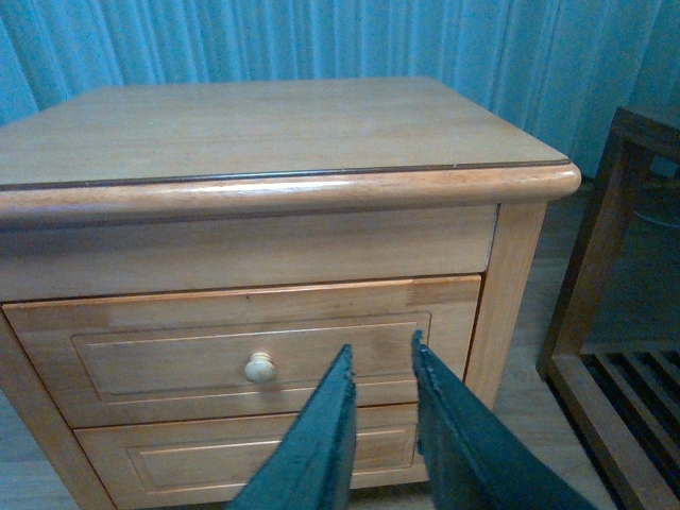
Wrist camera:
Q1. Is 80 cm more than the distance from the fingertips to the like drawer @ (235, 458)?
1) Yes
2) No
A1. 1)

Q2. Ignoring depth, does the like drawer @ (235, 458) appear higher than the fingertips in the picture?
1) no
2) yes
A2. 1)

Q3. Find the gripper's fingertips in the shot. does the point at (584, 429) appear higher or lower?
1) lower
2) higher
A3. 1)

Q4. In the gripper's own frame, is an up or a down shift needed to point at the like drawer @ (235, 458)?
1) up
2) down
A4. 2)

